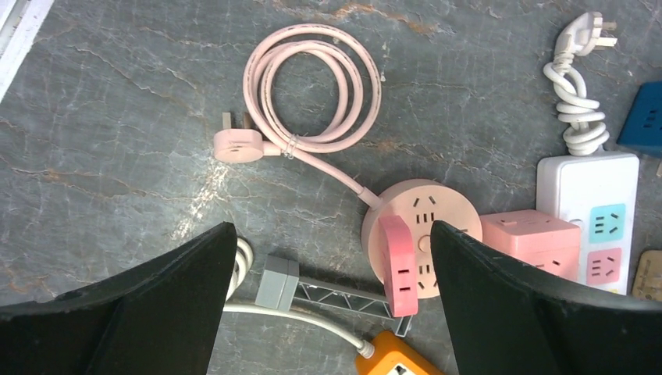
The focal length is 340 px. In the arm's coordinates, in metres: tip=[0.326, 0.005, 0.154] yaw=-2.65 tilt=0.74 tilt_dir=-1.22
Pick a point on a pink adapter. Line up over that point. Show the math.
Pink adapter: at (532, 236)
Spot straight below the gripper: (312, 186)
Gap right in the picture ≈ 0.166 m
Gap up in the picture ≈ -0.036 m
Picture right, in the arm's axes = (cos(yaw), sin(yaw)) = (cos(-2.65), sin(-2.65)) = (-0.882, -0.472)
Picture up, in the arm's axes = (-sin(yaw), cos(yaw)) = (0.472, -0.882)
Move = gap right × picture right + gap up × picture up = 0.166 × (-0.882, -0.472) + (-0.036) × (0.472, -0.882) = (-0.163, -0.047) m
Target = tip + move = (0.326, 0.005) + (-0.163, -0.047) = (0.163, -0.042) m
Distance to move = √((-0.163)² + (-0.047)²) = 0.170 m
Lined up to begin with (within 0.02 m)? 0.170 ≥ 0.02, so no
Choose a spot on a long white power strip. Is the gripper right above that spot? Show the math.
Long white power strip: at (587, 183)
Spot straight below the gripper: (312, 186)
Gap right in the picture ≈ 0.235 m
Gap up in the picture ≈ 0.000 m
Picture right, in the arm's axes = (cos(yaw), sin(yaw)) = (cos(-2.65), sin(-2.65)) = (-0.882, -0.472)
Picture up, in the arm's axes = (-sin(yaw), cos(yaw)) = (0.472, -0.882)
Move = gap right × picture right + gap up × picture up = 0.235 × (-0.882, -0.472) + 0.000 × (0.472, -0.882) = (-0.207, -0.111) m
Target = tip + move = (0.326, 0.005) + (-0.207, -0.111) = (0.119, -0.106) m
Distance to move = √((-0.207)² + (-0.111)²) = 0.235 m
Lined up (within 0.02 m)? 0.235 ≥ 0.02, so no
